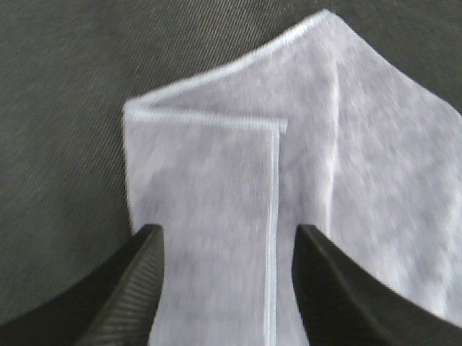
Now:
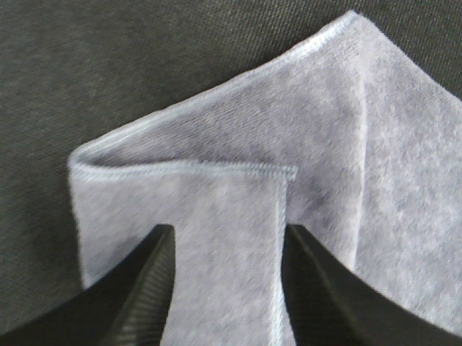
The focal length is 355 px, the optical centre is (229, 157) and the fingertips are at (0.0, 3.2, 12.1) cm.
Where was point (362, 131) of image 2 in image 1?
[335, 96]
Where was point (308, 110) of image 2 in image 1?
[296, 81]
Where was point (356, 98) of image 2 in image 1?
[330, 71]
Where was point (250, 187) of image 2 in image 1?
[252, 136]
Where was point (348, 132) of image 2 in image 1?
[325, 97]
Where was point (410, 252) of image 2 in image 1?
[376, 196]
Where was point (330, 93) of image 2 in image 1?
[312, 68]
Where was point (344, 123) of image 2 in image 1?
[322, 90]
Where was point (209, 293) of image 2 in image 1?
[220, 218]
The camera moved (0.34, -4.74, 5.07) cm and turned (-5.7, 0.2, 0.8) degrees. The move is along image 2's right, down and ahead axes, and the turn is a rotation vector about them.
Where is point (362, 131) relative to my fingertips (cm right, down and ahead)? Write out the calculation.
Match in image 1: (335, 96)
Lens distortion: small
Without the rotation = (335, 96) rotated by (5.7, -0.2, -0.8) degrees = (335, 57)
Parallax in y = 57 - 131 = -74 px
Pixels from centre = 57 - 157 = -100 px
Depth = (focal length * move down - pixels from centre * move ahead) / parallax = (355 * (-4.74) - (-100) * 5.07) / (-74) = (-1682.7 - (-507)) / (-74) = -1175.7 / (-74) = 15.9 cm
Right of the camera = (x - centre x) * depth / focal length = (362 - 229) * 15.9 / 355 = 6.0 cm
Down from the camera = (y - centre y) * depth / focal length = (131 - 157) * 15.9 / 355 = -1.2 cm
Offset = (right, down, depth) - fingertips = (6.0, -1.2, 15.9) - (0.0, 3.2, 12.1) = (6.0, -4.4, 3.8) cm
Between the fingers? no
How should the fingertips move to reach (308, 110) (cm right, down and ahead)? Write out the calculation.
Match in image 1: (296, 81)
Lens distortion: small
Without the rotation = (296, 81) rotated by (5.7, -0.2, -0.8) degrees = (295, 42)
Parallax in y = 42 - 110 = -68 px
Pixels from centre = 42 - 157 = -115 px
Depth = (focal length * move down - pixels from centre * move ahead) / parallax = (355 * (-4.74) - (-115) * 5.07) / (-68) = (-1682.7 - (-583.05)) / (-68) = -1099.65 / (-68) = 16.2 cm
Right of the camera = (x - centre x) * depth / focal length = (308 - 229) * 16.2 / 355 = 3.6 cm
Down from the camera = (y - centre y) * depth / focal length = (110 - 157) * 16.2 / 355 = -2.1 cm
Offset = (right, down, depth) - fingertips = (3.6, -2.1, 16.2) - (0.0, 3.2, 12.1) = (3.6, -5.3, 4.1) cm
Between the fingers? no
